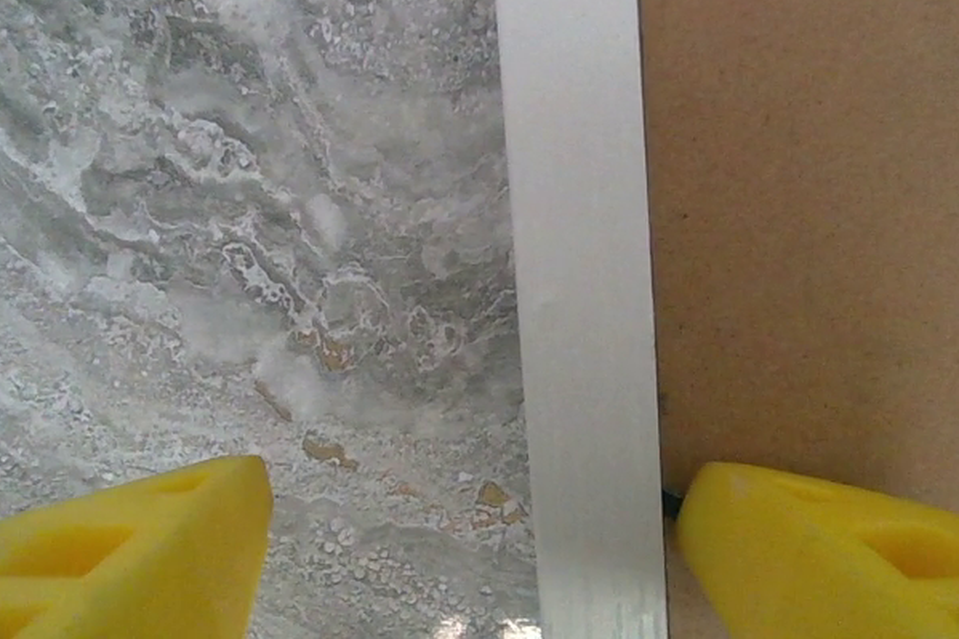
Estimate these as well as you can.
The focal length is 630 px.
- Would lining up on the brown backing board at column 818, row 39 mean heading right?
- Yes.
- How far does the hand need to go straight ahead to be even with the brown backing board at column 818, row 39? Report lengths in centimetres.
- About 2.2 centimetres.
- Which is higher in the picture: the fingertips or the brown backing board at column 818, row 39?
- The brown backing board at column 818, row 39.
